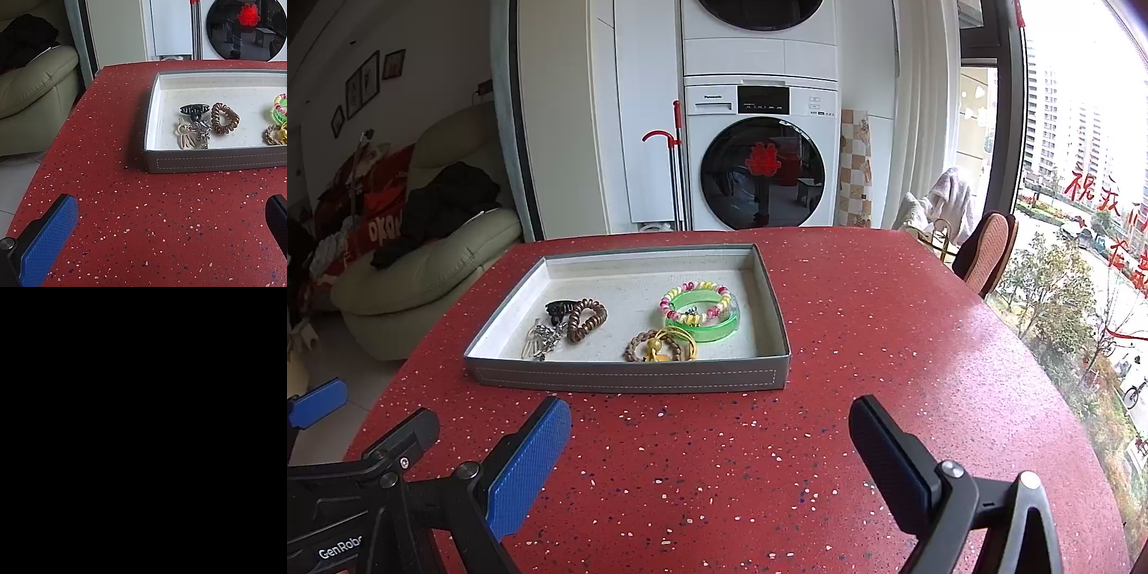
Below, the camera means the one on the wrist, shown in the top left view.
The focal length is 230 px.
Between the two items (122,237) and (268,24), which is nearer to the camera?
(122,237)

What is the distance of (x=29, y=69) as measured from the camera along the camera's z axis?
855mm

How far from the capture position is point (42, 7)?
3.748 feet

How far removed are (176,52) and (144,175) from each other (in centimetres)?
120.3

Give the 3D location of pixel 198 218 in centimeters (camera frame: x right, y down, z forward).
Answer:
(5.2, 7.5, 20.9)

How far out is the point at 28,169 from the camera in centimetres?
112.1

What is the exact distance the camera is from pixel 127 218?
0.733 ft

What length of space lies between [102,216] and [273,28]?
4.397 ft

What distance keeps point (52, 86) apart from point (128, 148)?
69.7 centimetres

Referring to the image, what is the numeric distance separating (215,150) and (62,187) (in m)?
0.190

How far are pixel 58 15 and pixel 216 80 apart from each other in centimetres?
122.5

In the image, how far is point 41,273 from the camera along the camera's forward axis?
0.073m

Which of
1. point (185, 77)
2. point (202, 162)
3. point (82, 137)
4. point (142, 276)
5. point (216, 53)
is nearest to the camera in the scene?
point (142, 276)

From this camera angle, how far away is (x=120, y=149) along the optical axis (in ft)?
1.016

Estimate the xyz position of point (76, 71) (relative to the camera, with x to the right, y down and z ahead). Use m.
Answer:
(-0.367, -0.377, 1.139)

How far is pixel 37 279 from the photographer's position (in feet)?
0.227

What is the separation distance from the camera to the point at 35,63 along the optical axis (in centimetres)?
88.1

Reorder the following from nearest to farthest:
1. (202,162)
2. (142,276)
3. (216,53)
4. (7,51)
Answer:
(142,276) < (202,162) < (7,51) < (216,53)

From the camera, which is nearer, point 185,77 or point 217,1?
point 185,77

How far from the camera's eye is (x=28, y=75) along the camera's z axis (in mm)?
829

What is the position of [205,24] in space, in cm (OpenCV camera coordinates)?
(33.3, -66.9, 110.7)

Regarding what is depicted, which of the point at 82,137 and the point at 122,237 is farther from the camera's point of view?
the point at 82,137

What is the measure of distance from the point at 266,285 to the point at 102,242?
0.514ft
